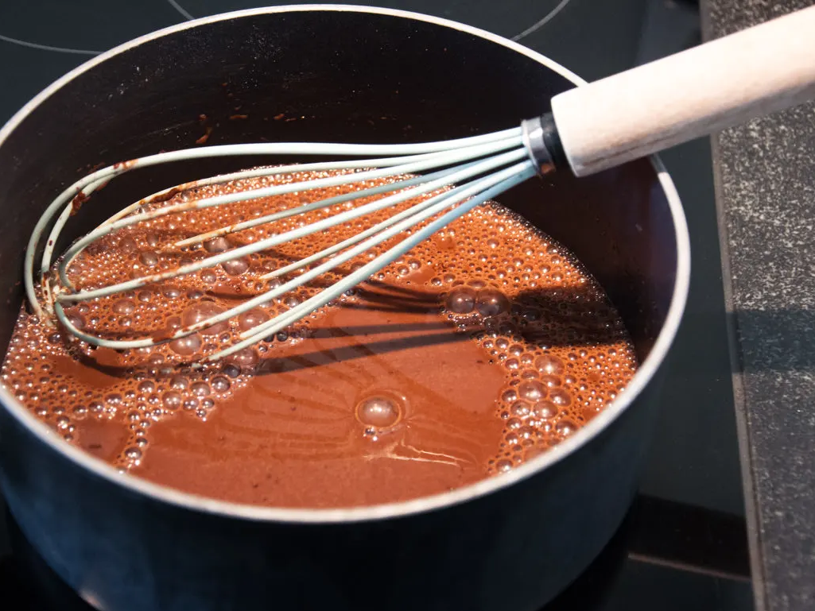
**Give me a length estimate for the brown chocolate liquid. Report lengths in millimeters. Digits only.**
165

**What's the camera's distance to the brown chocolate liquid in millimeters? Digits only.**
367

